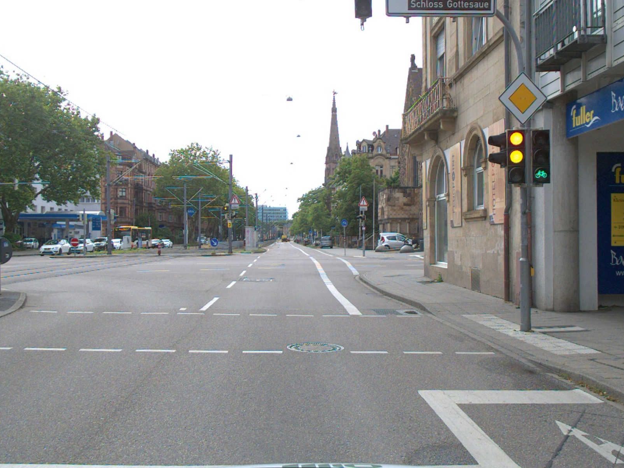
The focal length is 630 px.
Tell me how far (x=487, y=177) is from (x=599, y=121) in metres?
4.37

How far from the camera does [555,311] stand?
39.7ft

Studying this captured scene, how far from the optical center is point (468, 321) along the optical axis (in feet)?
37.1

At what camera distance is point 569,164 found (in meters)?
12.2

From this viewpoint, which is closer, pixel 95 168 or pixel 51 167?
pixel 51 167

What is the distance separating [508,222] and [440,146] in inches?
251

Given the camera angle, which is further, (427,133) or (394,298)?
(427,133)

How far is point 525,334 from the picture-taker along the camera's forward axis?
32.0ft

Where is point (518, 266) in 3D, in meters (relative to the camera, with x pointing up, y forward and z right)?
(-0.65, 13.30, 4.32)

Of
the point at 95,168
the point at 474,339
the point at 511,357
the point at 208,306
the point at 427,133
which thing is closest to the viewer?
the point at 511,357

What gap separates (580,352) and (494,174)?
7.07 meters

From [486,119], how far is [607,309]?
525 centimetres

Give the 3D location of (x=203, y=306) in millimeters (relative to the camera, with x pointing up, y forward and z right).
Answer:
(-1480, 13489, -2325)

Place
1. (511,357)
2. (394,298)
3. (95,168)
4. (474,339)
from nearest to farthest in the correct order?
(511,357) < (474,339) < (394,298) < (95,168)

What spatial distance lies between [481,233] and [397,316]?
4785 mm

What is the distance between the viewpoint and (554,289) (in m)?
12.4

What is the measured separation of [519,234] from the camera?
523 inches

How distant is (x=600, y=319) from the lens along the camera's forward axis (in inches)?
428

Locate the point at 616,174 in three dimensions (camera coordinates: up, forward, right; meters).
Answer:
(1.10, 12.47, 5.96)

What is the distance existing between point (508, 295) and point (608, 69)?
16.9 feet

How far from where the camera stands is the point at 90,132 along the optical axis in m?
78.7

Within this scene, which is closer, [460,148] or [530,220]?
[530,220]

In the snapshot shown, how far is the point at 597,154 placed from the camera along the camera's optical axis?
12402mm
